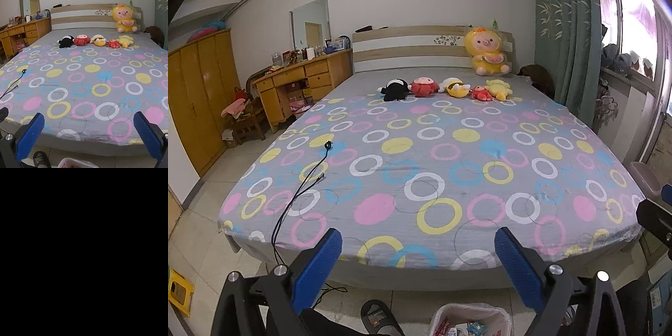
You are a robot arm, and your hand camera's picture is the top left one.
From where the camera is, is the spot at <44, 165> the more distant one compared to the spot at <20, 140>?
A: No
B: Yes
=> B
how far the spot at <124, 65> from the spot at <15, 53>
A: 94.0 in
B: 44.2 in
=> A
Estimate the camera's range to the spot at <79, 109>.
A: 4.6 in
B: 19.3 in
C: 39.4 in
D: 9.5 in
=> B
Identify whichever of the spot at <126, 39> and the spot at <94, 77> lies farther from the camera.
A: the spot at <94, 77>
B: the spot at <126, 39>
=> B
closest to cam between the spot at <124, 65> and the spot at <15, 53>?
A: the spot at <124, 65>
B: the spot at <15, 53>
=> A
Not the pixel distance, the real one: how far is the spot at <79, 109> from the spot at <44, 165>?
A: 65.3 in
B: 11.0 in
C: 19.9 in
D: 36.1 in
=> C
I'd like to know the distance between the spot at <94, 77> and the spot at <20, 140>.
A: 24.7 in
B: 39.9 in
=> A
